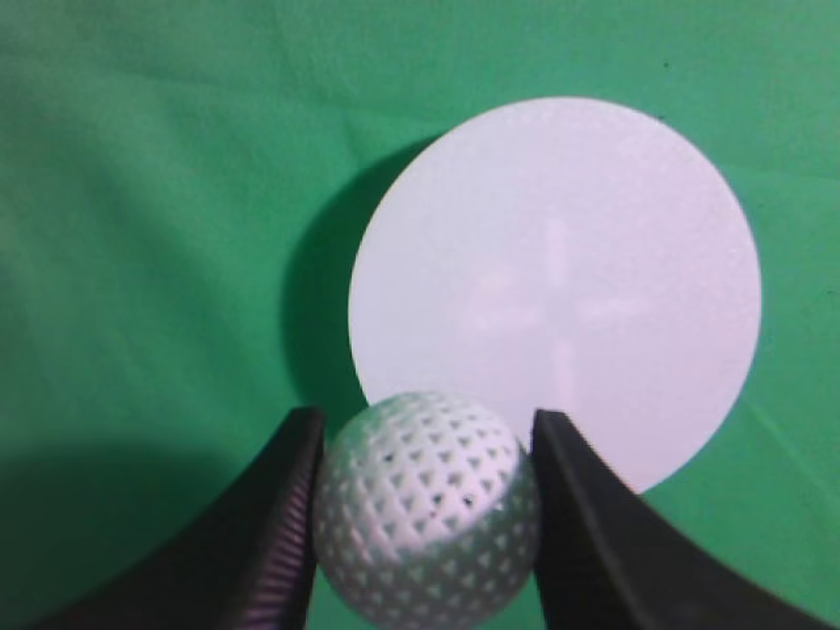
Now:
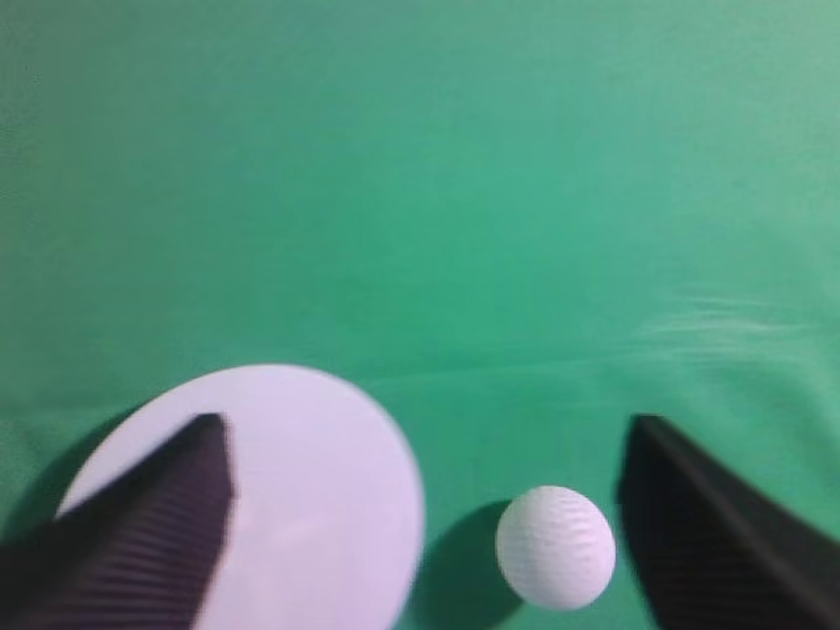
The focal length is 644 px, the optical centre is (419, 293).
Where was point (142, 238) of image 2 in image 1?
out of view
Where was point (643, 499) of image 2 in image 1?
on the gripper
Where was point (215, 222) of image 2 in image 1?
out of view
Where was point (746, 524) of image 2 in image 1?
on the gripper
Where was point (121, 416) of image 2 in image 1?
[439, 135]
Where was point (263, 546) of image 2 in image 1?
[556, 304]
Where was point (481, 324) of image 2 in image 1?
out of view
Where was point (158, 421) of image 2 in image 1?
[483, 137]
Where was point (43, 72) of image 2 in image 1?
out of view
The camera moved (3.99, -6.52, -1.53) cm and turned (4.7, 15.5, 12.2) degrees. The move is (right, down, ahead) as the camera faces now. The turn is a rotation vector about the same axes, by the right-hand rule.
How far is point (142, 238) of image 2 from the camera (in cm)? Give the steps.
Same point in image 1: out of view, so can't triangulate
Depth ≈ 20.9 cm
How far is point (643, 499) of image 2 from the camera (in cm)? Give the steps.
Same point in image 1: it moves with the camera, so can't triangulate
Depth ≈ 10.4 cm
